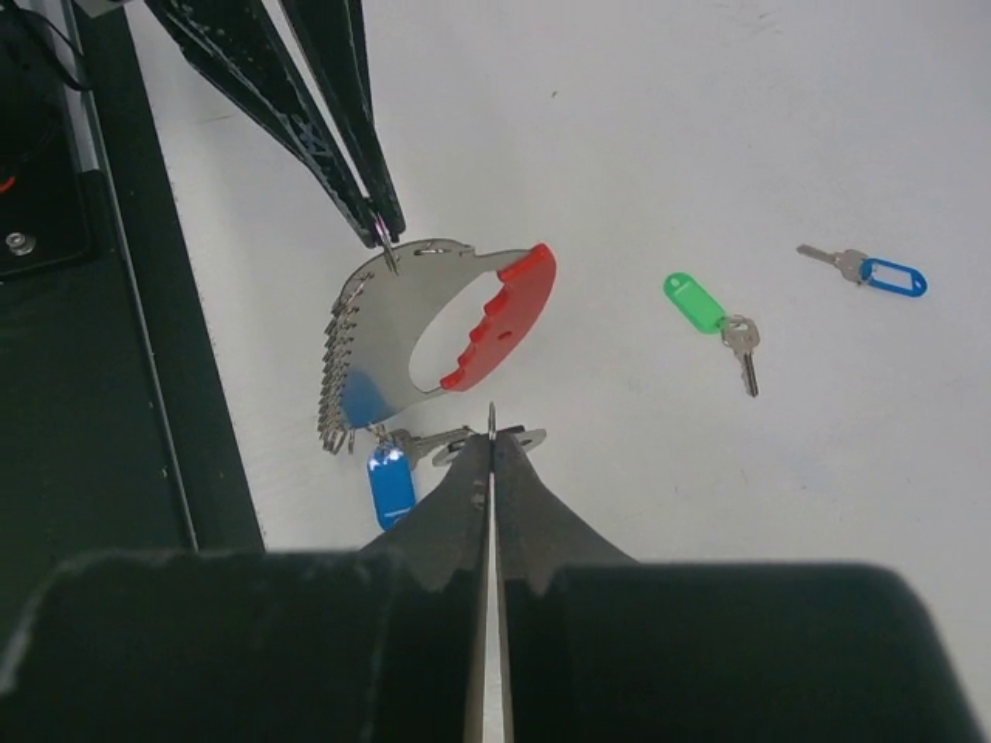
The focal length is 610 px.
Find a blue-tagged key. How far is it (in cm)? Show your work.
Pixel: (883, 274)
Edges: (797, 249), (926, 288)
Size in the image = sqrt((926 - 797)**2 + (288 - 249)**2) = 135 px
Actual size ~ 9.4 cm
Distance from the camera = focal length * actual size / size in the image = 610 * 9.4 / 135 = 42.5 cm
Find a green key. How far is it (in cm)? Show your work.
Pixel: (683, 290)
Edges: (668, 277), (721, 329)
Size in the image = sqrt((721 - 668)**2 + (329 - 277)**2) = 74 px
Actual size ~ 4.8 cm
Distance from the camera = focal length * actual size / size in the image = 610 * 4.8 / 74 = 39.6 cm
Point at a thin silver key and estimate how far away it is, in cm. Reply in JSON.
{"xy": [740, 336], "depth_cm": 38.5}
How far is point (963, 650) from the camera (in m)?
0.34
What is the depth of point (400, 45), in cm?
44.0
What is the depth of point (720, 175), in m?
0.43
